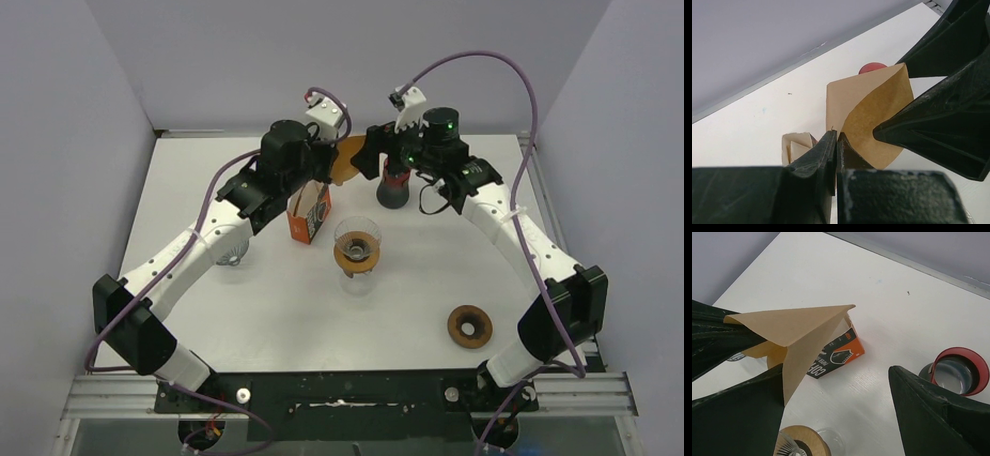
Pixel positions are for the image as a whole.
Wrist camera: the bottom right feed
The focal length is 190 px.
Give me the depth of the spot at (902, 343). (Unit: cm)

43.8 cm

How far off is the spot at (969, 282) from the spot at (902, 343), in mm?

223 mm

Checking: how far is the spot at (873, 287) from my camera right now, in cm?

51.2 cm

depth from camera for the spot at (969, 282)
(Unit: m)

0.452 m

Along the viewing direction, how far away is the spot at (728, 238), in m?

0.601 m

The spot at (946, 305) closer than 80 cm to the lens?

Yes

